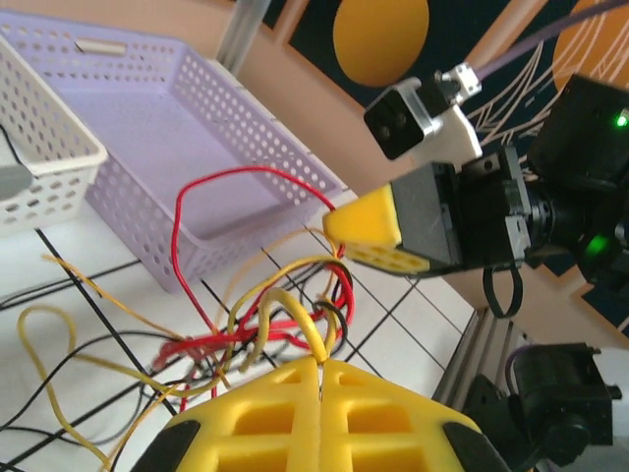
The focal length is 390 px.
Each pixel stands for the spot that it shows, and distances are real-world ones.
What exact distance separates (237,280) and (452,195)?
254mm

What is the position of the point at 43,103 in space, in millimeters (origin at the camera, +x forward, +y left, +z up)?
(338, 236, 118)

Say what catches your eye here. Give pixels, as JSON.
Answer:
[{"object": "yellow cable", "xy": [295, 310]}]

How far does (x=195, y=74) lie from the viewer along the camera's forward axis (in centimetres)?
56.8

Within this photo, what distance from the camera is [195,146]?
0.539 meters

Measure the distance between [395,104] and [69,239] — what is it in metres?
0.296

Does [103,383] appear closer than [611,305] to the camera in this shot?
Yes

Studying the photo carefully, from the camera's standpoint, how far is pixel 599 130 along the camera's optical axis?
23.1 cm

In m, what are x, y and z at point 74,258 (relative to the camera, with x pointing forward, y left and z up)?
(0.331, 0.204, -0.017)

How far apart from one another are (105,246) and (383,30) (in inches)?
22.84

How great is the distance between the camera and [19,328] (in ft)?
0.889

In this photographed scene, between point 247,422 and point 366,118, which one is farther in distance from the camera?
point 366,118

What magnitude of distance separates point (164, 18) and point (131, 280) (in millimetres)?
541

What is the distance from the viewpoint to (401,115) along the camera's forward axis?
255 millimetres

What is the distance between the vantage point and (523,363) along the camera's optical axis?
387 millimetres

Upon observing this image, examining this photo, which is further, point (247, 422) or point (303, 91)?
point (303, 91)

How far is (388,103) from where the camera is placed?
25.8cm

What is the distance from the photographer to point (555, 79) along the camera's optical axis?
566mm
